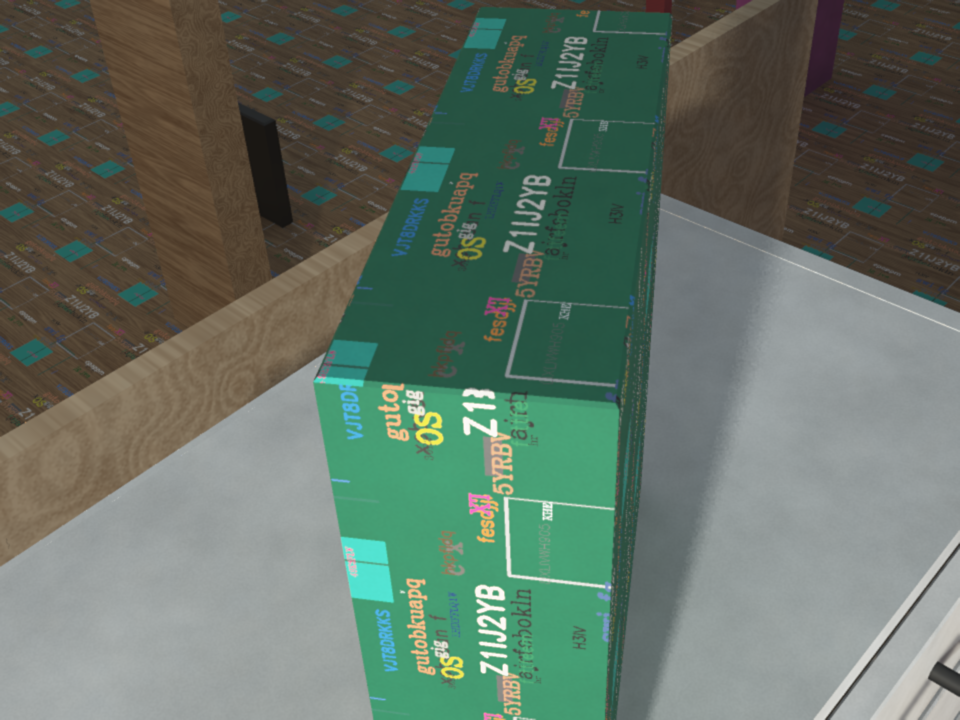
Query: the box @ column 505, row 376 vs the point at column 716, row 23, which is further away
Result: point at column 716, row 23
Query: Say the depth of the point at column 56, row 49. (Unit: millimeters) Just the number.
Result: 3597
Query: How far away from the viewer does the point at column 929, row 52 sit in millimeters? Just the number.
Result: 3325
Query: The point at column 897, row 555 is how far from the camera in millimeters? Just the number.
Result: 422
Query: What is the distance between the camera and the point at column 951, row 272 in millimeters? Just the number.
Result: 2509
